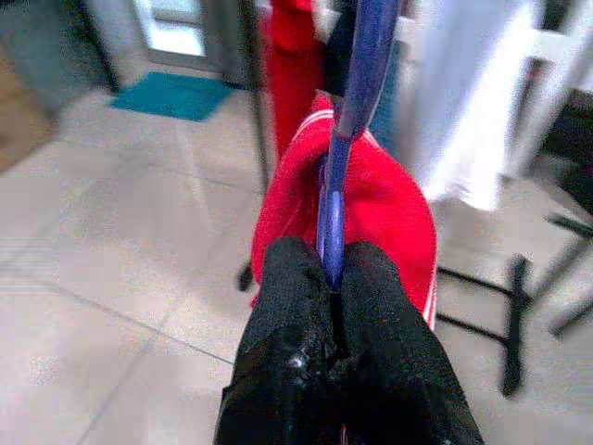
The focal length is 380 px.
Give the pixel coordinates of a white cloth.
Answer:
(467, 101)

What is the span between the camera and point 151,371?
0.845 metres

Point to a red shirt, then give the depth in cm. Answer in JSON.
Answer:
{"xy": [371, 209], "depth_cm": 11.4}

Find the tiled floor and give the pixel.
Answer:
[111, 277]

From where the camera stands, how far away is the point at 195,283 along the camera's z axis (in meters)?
0.993

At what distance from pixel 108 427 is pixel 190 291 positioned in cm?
33.5

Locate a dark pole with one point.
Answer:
(256, 101)

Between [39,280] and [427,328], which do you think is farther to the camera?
[39,280]

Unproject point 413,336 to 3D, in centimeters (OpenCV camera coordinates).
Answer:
(1.9, 1.9, 6.2)

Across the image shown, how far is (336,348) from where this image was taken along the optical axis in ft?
0.215

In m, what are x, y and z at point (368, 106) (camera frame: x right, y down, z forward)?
(0.012, -0.020, 0.065)

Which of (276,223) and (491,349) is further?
(491,349)

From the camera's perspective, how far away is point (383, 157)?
105 mm

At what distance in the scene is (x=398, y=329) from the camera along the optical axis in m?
0.062

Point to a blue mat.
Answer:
(176, 95)

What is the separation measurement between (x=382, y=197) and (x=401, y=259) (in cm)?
2.2

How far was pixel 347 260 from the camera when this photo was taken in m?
0.087

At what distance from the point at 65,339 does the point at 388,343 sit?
1.057 meters

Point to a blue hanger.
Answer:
[357, 101]

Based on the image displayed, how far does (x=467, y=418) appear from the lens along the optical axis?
0.055 meters

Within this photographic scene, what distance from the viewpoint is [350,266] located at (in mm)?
83

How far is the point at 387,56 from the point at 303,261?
4.1 centimetres

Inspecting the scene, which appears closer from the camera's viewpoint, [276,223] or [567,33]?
[276,223]
